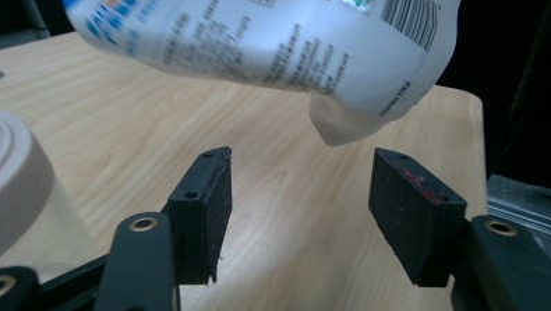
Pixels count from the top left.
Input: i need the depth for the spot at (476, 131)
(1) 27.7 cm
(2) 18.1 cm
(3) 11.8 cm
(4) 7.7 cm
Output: 1
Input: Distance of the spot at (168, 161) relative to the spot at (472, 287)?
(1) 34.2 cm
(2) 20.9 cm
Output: 2
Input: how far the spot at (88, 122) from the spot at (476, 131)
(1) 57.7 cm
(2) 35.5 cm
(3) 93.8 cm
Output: 2
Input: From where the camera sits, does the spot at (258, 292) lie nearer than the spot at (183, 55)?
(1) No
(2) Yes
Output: 1
